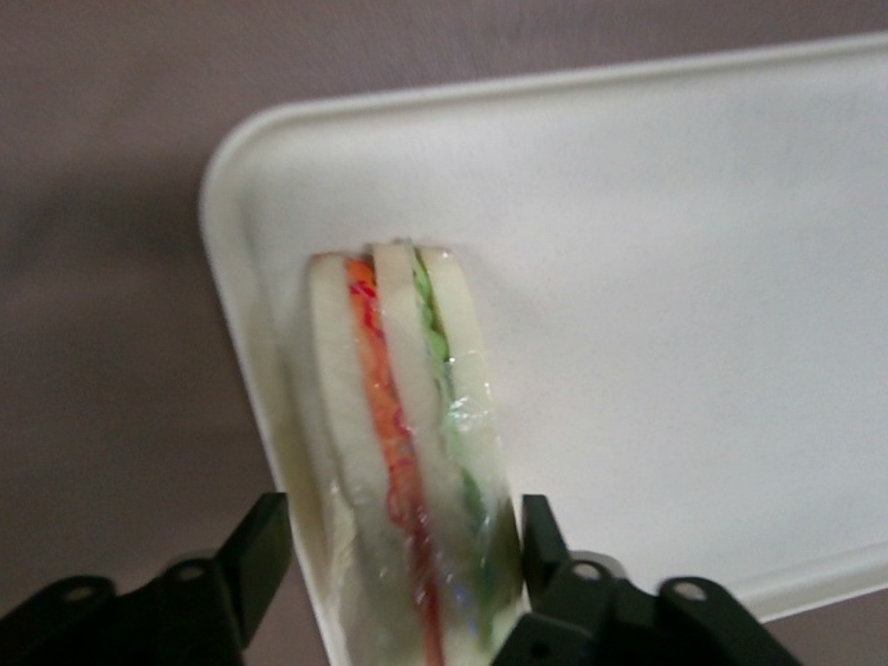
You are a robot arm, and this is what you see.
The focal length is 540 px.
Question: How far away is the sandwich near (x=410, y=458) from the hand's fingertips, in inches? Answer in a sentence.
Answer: The gap from the gripper tips to the sandwich near (x=410, y=458) is around 1.2 in.

